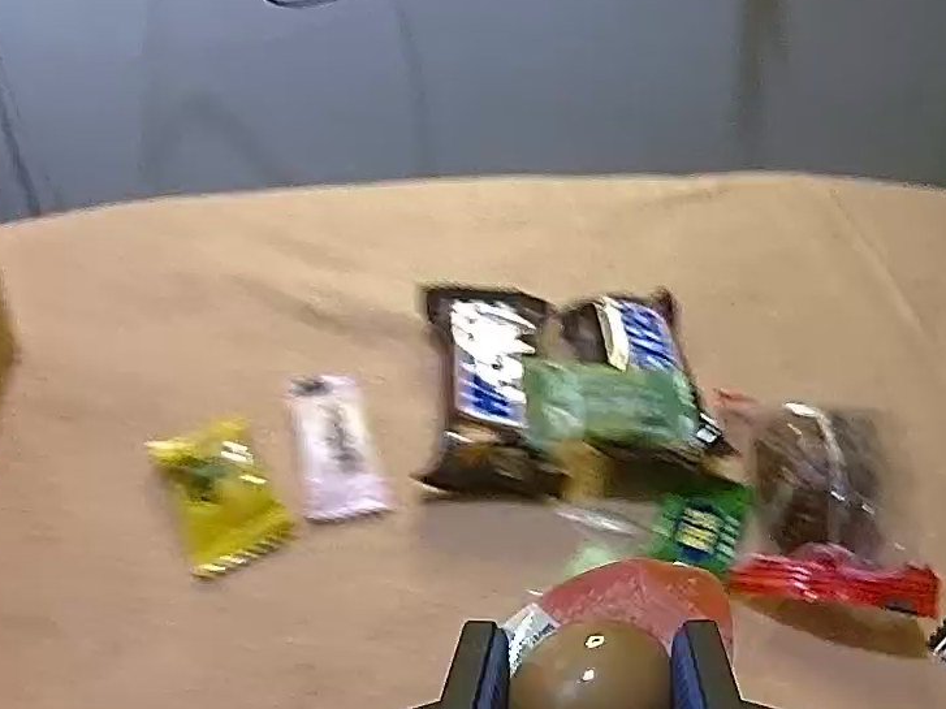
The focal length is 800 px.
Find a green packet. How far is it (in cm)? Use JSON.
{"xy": [573, 400], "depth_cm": 20.9}
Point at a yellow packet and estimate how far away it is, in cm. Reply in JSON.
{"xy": [232, 517], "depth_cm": 18.5}
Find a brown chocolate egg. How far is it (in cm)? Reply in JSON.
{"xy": [594, 681], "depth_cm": 11.1}
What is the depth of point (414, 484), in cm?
20.9
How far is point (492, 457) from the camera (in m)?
0.202
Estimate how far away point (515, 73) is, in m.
0.694
